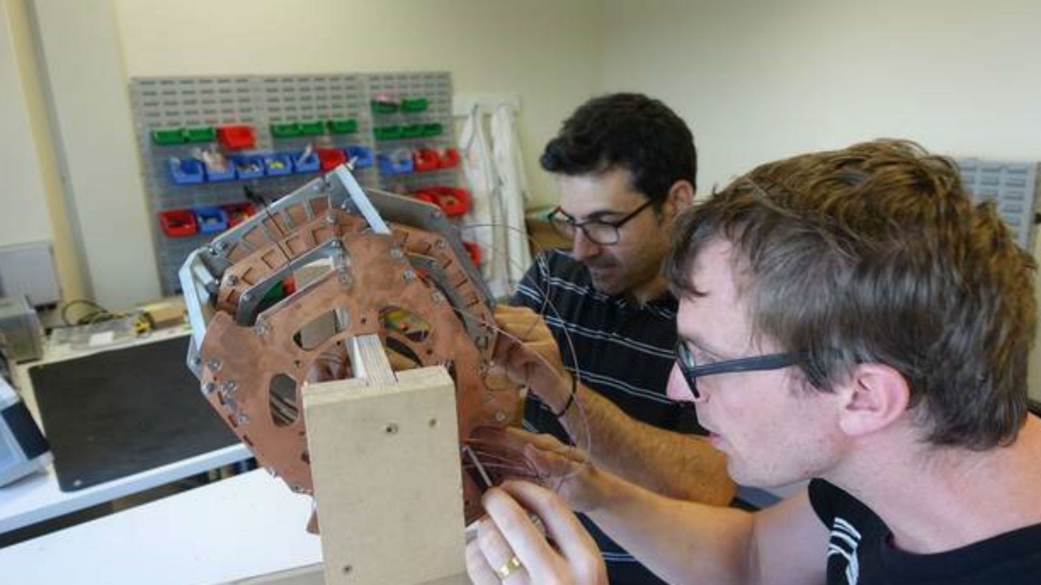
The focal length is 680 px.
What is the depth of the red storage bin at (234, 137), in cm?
283.4
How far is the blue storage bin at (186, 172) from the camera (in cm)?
273.4
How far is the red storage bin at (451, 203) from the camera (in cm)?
346.1
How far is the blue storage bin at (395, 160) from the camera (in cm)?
331.4
